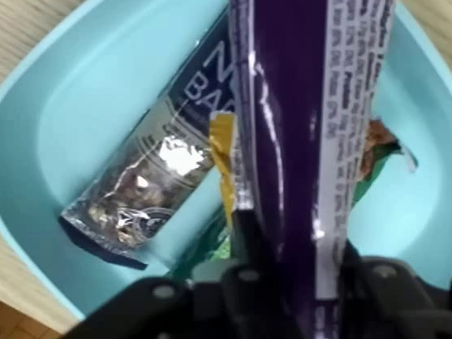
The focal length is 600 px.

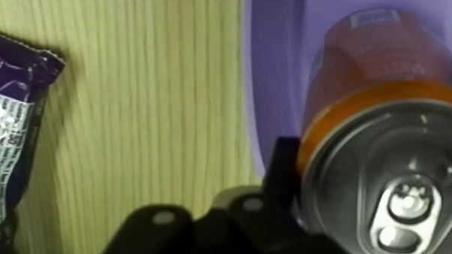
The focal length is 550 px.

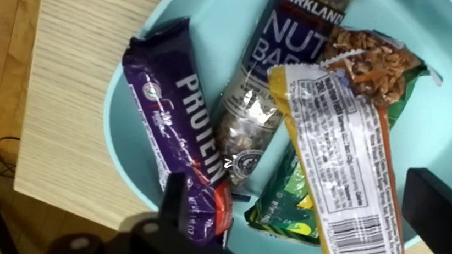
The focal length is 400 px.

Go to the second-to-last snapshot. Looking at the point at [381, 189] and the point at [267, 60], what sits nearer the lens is the point at [381, 189].
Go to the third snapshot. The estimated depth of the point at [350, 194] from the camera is 7.5 in.
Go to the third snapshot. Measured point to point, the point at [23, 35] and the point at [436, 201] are 42.3 in apart.
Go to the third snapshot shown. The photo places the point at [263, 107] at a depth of 8.2 in.
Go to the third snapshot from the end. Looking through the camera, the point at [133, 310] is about 4.4 in away.
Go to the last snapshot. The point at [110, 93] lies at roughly 8.4 in from the camera.
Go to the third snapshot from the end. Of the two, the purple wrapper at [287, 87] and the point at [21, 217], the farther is the point at [21, 217].
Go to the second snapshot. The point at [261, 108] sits 9.0 in from the camera.
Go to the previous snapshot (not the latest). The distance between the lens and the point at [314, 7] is 9.0 in.
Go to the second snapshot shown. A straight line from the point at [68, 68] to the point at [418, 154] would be 7.0 in long.
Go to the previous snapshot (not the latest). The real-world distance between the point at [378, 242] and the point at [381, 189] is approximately 0.6 in.
